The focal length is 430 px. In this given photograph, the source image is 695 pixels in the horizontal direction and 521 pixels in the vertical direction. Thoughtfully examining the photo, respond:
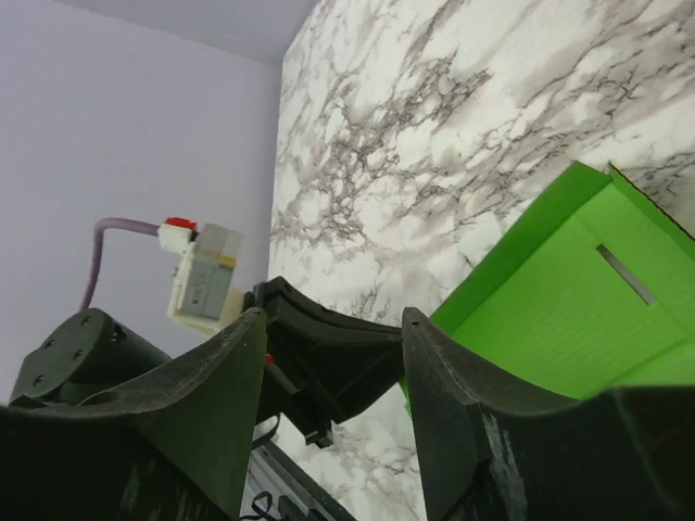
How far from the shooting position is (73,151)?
0.686 m

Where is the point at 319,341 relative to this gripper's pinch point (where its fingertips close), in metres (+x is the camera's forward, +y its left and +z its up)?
(0.111, 0.013, -0.028)

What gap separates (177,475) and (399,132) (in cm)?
38.8

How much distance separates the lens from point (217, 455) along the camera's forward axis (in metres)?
0.096

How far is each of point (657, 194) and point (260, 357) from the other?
196mm

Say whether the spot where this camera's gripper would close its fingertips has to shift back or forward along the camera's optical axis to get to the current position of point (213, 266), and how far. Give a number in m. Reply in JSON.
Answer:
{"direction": "forward", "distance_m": 0.073}

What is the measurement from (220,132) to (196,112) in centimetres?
5.6

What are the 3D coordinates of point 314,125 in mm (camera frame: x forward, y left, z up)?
(638, 54, 206)

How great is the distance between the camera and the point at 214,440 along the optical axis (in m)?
0.094

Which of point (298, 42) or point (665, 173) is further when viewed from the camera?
point (298, 42)

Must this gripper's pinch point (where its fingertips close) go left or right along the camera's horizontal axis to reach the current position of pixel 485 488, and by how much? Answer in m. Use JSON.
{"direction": "right", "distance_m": 0.026}

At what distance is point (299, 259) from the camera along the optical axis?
639mm

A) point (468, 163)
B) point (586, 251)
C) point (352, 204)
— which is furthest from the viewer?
point (352, 204)

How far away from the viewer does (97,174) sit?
699 millimetres

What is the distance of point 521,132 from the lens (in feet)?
0.911

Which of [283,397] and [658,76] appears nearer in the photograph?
[658,76]

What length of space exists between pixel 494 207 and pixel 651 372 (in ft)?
0.458

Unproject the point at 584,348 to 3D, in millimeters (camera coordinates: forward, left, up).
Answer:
(219, -121, -45)

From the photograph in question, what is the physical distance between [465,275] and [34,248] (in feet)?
2.174

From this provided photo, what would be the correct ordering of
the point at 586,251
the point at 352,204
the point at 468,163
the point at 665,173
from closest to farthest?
the point at 665,173 < the point at 586,251 < the point at 468,163 < the point at 352,204

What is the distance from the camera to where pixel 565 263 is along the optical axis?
0.760 feet

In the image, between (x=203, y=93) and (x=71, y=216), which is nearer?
(x=71, y=216)

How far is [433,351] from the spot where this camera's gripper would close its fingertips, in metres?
0.053

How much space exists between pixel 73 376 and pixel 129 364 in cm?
2.9

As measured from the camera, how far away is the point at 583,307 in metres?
0.221

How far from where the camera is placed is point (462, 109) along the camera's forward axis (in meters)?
0.335

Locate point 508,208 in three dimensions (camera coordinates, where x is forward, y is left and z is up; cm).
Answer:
(28.2, -10.5, 3.6)
